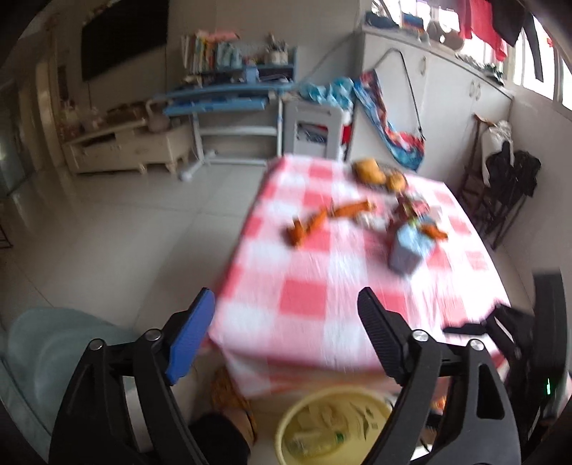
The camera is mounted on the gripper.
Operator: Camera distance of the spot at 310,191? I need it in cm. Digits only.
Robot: 47.6
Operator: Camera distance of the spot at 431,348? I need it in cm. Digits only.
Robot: 6.0
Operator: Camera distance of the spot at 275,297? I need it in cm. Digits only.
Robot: 27.7
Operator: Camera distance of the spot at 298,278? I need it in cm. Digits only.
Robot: 30.2
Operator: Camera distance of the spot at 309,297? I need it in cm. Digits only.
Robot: 28.0
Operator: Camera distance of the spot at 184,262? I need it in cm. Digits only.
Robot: 94.6
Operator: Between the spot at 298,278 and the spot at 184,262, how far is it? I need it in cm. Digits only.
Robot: 80.8
